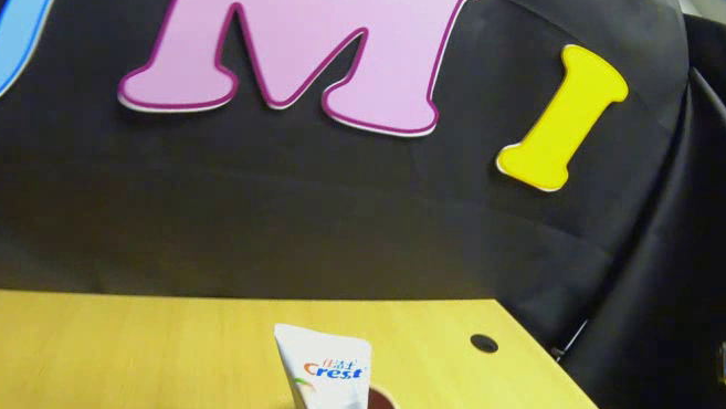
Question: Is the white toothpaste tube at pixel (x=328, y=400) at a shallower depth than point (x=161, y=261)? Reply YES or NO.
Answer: YES

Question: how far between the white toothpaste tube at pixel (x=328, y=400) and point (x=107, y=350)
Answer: approx. 0.396 meters

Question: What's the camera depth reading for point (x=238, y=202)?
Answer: approx. 0.429 meters

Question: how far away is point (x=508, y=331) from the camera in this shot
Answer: approx. 0.609 meters

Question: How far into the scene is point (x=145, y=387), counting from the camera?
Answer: approx. 0.295 meters

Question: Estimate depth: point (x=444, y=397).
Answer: approx. 0.399 meters

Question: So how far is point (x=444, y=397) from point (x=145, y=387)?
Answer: approx. 0.388 meters

